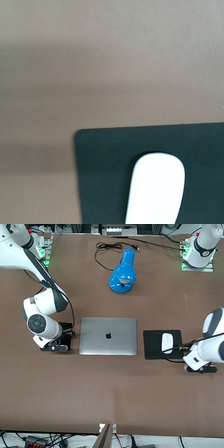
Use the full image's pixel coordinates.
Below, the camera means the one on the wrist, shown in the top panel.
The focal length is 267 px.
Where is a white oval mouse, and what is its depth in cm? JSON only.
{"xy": [155, 195], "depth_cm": 29.3}
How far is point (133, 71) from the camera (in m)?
0.260
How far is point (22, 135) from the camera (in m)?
0.282
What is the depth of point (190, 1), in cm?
23.8
